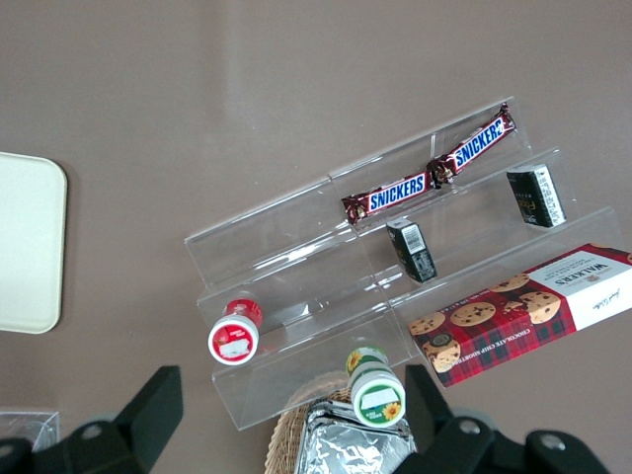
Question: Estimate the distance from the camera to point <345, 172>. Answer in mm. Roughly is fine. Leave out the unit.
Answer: 567

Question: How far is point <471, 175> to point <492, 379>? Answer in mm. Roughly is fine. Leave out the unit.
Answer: 322

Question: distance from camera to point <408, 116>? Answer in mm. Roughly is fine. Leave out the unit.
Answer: 564

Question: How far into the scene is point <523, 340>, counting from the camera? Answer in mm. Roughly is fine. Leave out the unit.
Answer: 368

